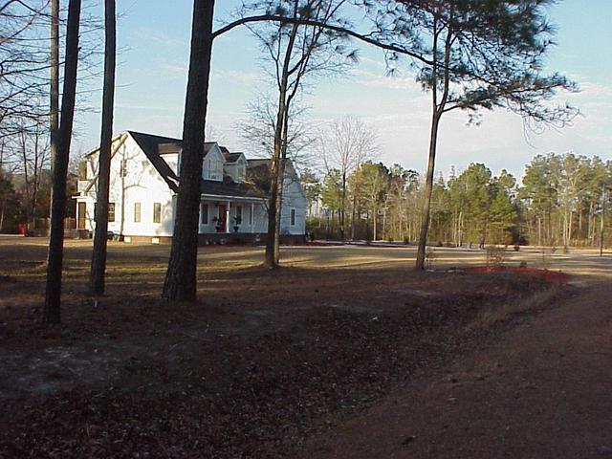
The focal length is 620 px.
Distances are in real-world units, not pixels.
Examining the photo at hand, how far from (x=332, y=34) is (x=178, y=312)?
18.5 ft

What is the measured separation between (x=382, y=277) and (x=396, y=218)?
4639 centimetres

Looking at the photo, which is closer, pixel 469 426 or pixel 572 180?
pixel 469 426

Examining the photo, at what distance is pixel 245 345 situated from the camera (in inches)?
340

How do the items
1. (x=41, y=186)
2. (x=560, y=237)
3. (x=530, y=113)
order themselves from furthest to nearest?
(x=560, y=237) → (x=41, y=186) → (x=530, y=113)

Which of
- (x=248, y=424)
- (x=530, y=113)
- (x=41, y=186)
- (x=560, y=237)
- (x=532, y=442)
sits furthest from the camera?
(x=560, y=237)

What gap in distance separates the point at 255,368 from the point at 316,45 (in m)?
14.2

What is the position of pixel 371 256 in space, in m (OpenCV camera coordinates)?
(3.36, 1.40, 31.84)

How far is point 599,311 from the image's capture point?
537 inches

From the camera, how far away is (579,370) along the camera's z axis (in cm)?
757

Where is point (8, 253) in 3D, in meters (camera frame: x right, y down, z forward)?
(-10.94, 0.90, 22.83)

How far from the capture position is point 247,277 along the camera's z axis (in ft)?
58.7

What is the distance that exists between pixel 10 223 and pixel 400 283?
4178 cm

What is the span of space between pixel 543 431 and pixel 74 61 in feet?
23.0

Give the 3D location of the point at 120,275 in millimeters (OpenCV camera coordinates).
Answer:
(-4953, 1241, 16641)

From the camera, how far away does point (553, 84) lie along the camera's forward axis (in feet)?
34.9

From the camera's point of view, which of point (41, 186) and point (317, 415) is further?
point (41, 186)

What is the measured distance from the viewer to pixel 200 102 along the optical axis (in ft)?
33.1

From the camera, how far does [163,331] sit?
8477mm

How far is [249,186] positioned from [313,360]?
15.0m

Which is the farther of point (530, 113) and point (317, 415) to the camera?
point (530, 113)

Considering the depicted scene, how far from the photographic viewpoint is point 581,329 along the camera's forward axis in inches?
436

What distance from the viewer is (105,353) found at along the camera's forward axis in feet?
23.7
